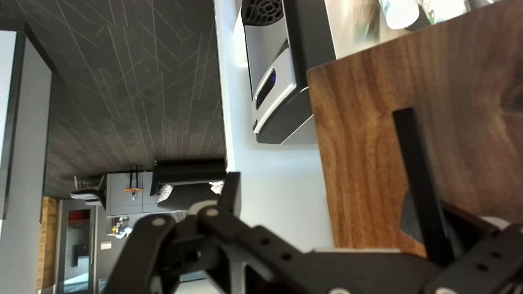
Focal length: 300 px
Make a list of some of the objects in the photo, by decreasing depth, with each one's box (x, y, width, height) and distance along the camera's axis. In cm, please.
1. brown wooden board: [36, 197, 22, 93]; 667.7 cm
2. black chair: [70, 175, 36, 34]; 568.4 cm
3. gray cabinet: [107, 172, 63, 45]; 560.5 cm
4. patterned cushion: [157, 184, 16, 19]; 538.1 cm
5. black sofa: [150, 159, 77, 51]; 529.0 cm
6. black and white appliance: [241, 0, 94, 144]; 61.1 cm

